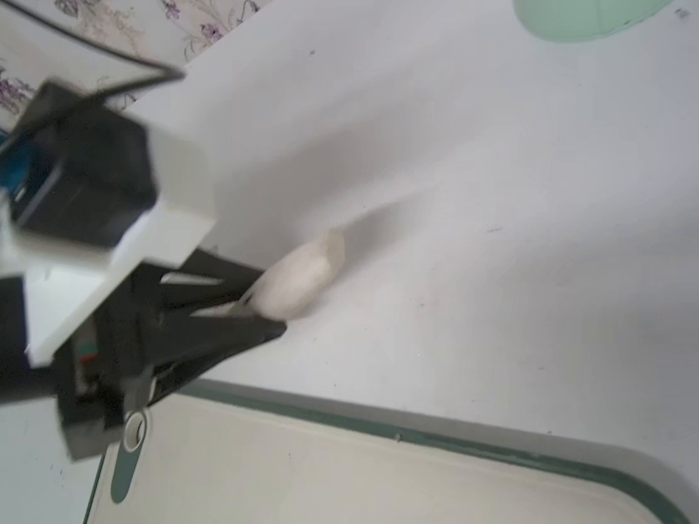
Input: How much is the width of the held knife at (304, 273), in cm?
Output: about 2.9 centimetres
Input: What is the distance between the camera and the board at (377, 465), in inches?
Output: about 8.5 inches
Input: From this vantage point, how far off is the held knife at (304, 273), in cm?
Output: about 22.8 centimetres
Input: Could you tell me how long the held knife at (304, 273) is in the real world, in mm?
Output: about 61 millimetres
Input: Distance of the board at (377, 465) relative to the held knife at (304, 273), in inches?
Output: about 3.9 inches
